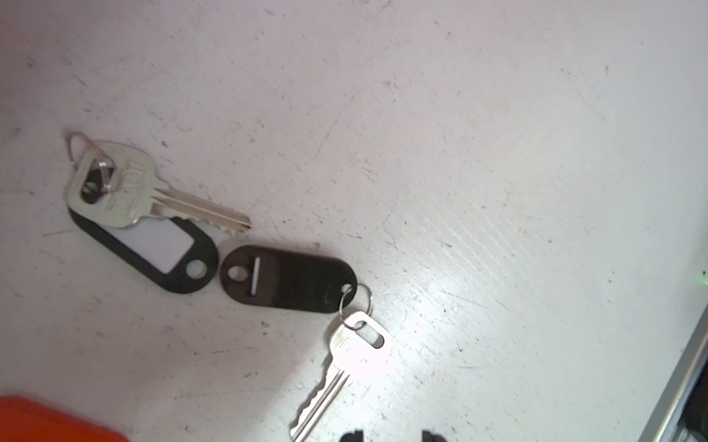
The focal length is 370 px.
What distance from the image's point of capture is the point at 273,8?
0.475 feet

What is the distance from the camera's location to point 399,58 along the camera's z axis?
6.15 inches

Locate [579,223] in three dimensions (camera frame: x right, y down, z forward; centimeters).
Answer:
(11.6, 0.1, 17.7)

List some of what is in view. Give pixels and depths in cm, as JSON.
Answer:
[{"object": "table", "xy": [515, 97], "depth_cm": 17.0}]

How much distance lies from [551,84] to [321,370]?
0.164 m

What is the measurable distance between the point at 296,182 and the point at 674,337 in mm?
226

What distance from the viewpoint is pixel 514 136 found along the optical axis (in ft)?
0.555

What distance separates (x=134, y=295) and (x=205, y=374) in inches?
1.37

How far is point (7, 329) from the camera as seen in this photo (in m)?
0.121

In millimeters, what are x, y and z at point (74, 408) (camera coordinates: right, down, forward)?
(-90, 58, 124)

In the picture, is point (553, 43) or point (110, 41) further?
point (553, 43)

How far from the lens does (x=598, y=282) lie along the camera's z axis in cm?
17.9

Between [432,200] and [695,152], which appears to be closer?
[432,200]

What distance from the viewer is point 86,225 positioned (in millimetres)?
127

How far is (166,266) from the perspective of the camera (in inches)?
5.20

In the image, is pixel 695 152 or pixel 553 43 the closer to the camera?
pixel 553 43

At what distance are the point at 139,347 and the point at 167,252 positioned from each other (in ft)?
0.103

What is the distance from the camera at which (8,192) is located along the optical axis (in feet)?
0.404
